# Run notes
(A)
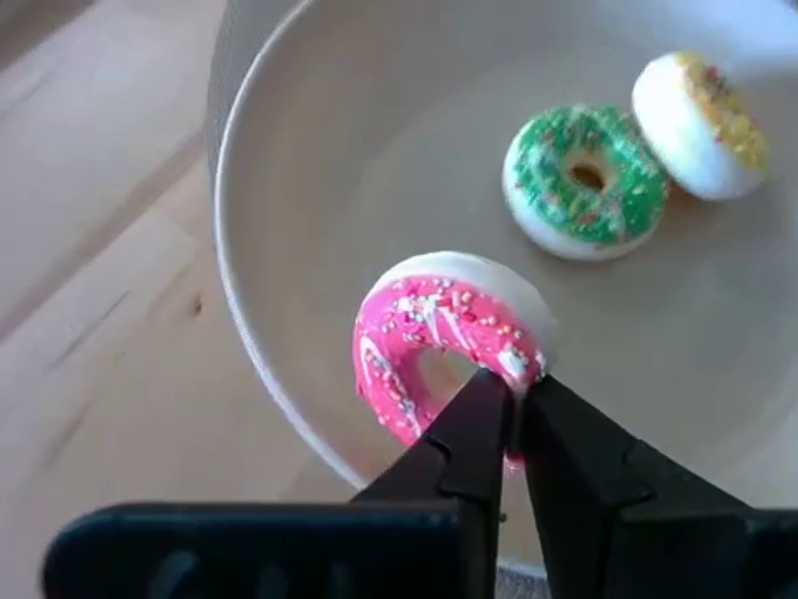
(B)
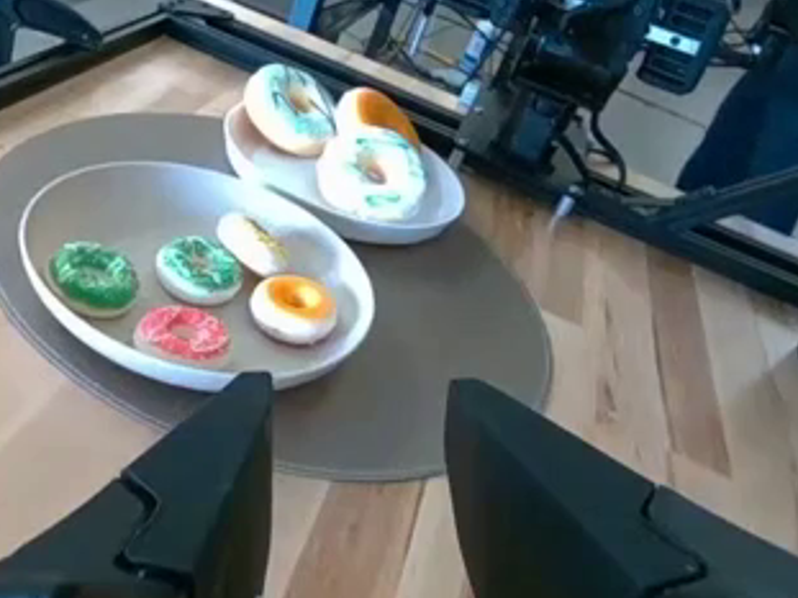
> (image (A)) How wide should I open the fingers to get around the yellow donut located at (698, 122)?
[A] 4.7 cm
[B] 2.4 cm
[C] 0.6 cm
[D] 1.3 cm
A
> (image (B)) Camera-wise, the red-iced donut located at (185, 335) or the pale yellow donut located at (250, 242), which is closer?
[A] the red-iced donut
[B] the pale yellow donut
A
